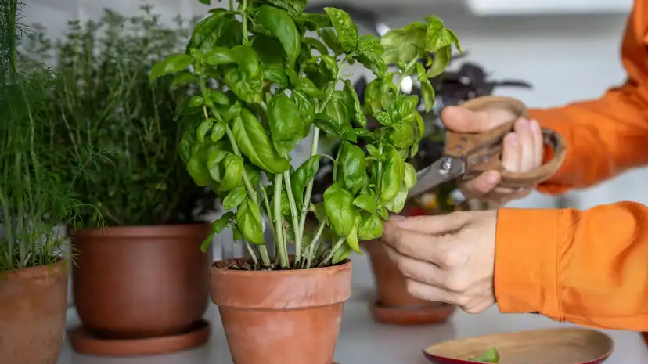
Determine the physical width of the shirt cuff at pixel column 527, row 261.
Approximately 5.7 centimetres.
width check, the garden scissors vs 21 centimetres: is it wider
No.
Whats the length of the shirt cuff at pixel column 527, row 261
Approximately 9.4 centimetres.
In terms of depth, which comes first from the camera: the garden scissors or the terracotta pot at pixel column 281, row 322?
The terracotta pot.
